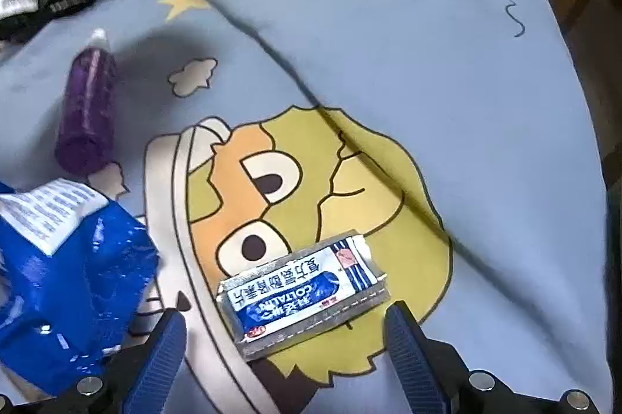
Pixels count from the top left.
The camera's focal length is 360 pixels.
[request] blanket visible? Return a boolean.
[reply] true
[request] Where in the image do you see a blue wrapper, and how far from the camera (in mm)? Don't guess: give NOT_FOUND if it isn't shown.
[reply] (53, 268), 95mm
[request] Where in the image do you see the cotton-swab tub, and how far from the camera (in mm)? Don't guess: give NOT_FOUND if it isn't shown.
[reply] NOT_FOUND
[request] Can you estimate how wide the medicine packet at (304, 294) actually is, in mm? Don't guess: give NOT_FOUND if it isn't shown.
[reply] Approximately 30mm.
